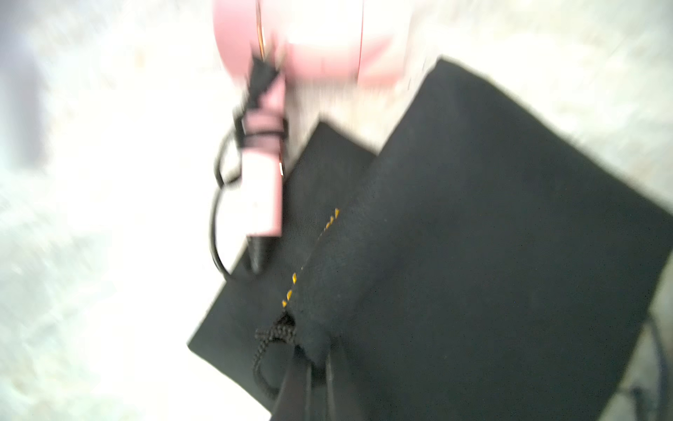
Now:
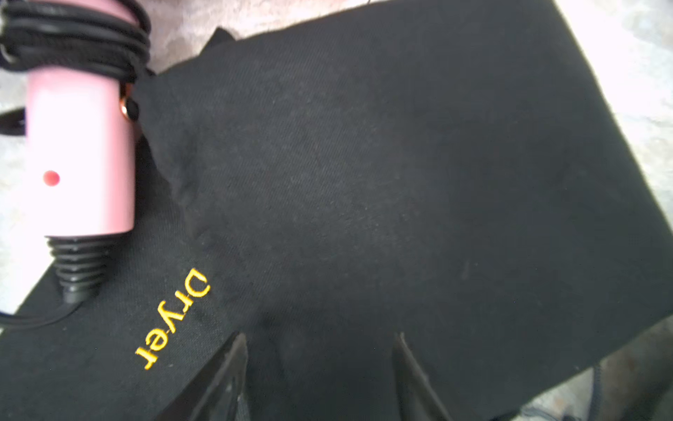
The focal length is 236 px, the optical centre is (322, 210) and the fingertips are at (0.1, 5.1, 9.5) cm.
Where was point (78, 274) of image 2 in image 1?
[257, 257]
